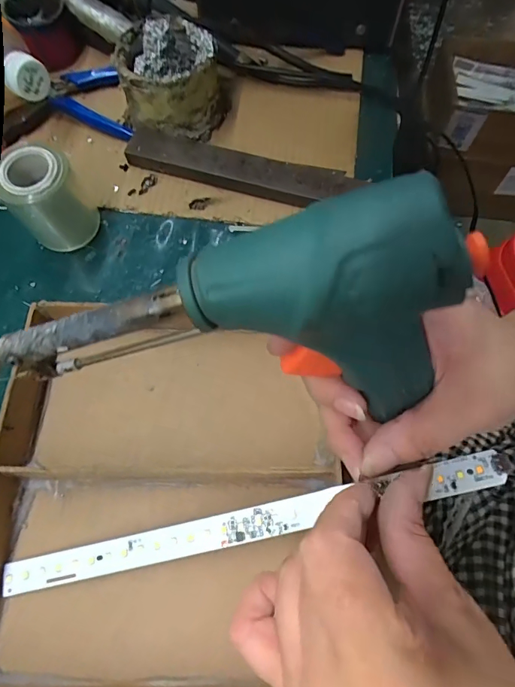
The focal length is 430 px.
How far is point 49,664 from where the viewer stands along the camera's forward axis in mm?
236

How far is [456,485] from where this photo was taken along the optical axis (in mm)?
219

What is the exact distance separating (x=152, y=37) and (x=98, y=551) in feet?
1.19

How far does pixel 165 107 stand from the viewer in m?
0.35

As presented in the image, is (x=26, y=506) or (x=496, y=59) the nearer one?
(x=26, y=506)

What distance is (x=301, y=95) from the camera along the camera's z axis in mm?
397

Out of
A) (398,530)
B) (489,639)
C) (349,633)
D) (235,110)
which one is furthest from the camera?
(235,110)

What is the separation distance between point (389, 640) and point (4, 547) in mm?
229

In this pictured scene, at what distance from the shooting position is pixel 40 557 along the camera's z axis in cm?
25.4

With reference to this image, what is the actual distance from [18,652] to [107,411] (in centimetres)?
13.9

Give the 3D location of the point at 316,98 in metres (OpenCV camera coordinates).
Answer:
(0.054, -0.224, 0.396)

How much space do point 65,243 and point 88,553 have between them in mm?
230

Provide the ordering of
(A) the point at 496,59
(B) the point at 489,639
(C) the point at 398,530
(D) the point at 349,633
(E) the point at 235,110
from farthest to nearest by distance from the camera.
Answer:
(A) the point at 496,59, (E) the point at 235,110, (C) the point at 398,530, (B) the point at 489,639, (D) the point at 349,633

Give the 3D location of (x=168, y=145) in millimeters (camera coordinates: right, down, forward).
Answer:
(-75, -166, 365)

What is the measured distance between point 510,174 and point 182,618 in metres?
1.21

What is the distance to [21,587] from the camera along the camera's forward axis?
248mm

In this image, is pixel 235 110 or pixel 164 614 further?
pixel 235 110

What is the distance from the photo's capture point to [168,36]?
1.082 ft

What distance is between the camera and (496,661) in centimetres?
13.5

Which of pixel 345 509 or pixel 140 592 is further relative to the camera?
pixel 140 592

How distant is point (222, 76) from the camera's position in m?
0.40

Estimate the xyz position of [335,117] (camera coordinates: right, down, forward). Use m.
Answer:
(0.071, -0.204, 0.390)

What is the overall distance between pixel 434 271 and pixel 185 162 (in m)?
0.29
